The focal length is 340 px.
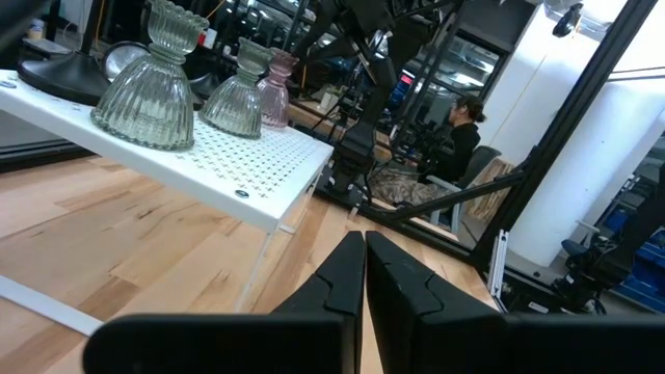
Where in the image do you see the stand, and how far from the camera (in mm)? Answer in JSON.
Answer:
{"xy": [224, 165], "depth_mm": 263}

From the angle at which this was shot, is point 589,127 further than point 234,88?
Yes

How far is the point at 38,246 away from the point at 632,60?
3.904 m

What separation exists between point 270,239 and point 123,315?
0.570 ft

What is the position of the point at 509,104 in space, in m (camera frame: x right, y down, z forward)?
(1.785, -0.871, 3.416)

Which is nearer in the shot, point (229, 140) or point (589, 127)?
point (229, 140)

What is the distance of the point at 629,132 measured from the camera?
9.041 feet

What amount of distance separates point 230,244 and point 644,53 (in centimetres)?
375.4

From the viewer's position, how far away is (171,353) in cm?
3.6

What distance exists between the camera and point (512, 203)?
2.307 ft

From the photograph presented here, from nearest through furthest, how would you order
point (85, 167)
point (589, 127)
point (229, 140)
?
1. point (229, 140)
2. point (85, 167)
3. point (589, 127)

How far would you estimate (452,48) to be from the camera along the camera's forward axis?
3.408 metres

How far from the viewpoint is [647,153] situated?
268.5 centimetres

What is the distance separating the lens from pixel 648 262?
8.138ft

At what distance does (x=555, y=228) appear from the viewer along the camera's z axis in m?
2.996

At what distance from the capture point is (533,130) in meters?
3.411

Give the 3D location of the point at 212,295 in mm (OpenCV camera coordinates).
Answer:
(-131, 113, 358)

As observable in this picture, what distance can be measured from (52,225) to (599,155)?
358.5cm
